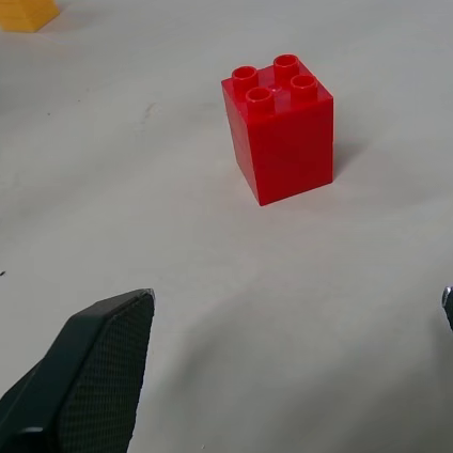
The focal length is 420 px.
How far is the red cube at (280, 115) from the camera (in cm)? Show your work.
True span ≈ 4.6 cm
Edges: (267, 68), (303, 192)
Span in the image = √((303 − 267)² + (192 − 68)²) = 129 px
Distance from the camera = focal length × true span ÷ span in the image = 420 × 4.6 ÷ 129 = 15.0 cm
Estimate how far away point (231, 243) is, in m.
0.148
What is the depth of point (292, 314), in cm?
12.6
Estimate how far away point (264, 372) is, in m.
0.116
